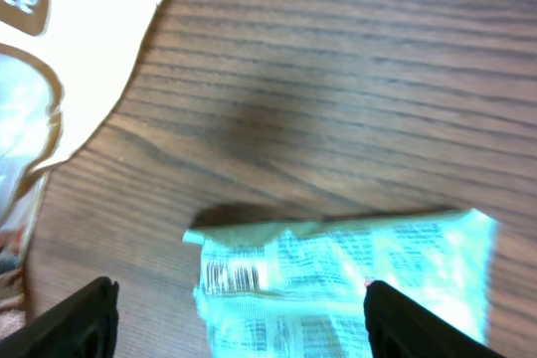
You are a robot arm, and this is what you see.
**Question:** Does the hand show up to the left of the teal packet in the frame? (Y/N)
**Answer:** Y

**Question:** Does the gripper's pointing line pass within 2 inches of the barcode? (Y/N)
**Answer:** Y

